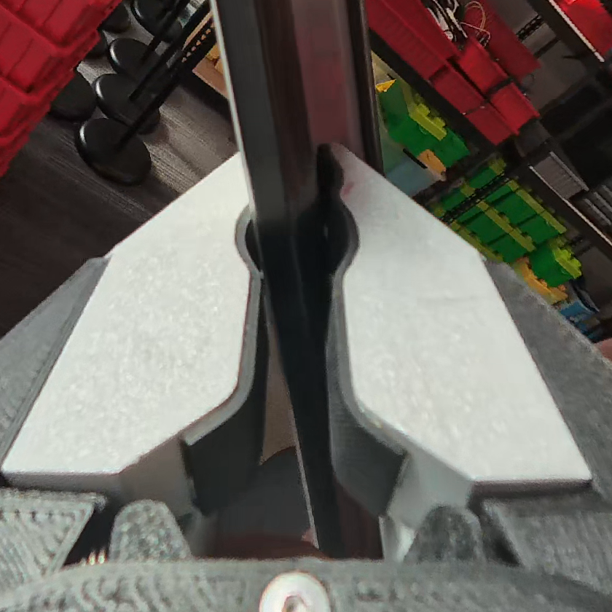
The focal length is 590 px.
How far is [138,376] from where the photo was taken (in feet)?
0.256

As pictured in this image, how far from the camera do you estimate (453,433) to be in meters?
0.073

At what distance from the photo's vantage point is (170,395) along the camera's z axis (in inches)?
2.98

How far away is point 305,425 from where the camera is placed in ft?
0.413

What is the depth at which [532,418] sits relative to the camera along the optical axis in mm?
74

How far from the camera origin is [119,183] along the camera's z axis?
165.9 centimetres

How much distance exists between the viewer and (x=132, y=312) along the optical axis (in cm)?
8.6
